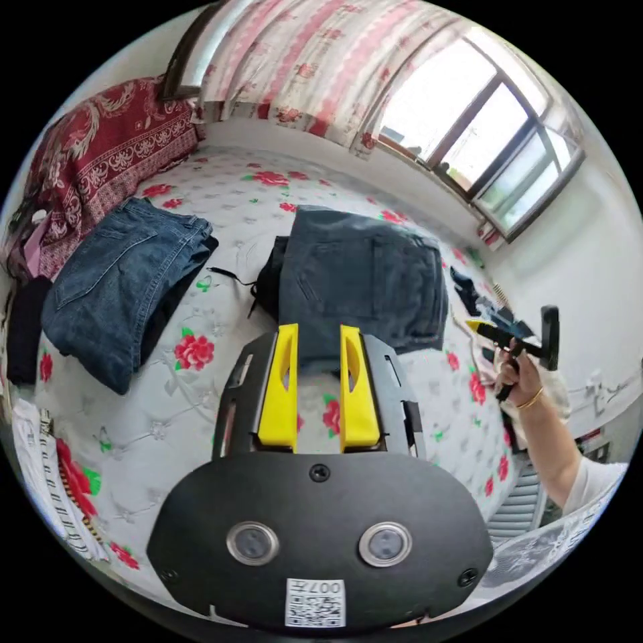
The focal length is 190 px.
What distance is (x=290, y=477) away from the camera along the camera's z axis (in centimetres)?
4.5

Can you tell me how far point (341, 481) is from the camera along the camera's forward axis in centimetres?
4.4

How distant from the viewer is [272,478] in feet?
0.14

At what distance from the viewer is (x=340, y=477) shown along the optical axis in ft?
0.15

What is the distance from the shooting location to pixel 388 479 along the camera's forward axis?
44 millimetres
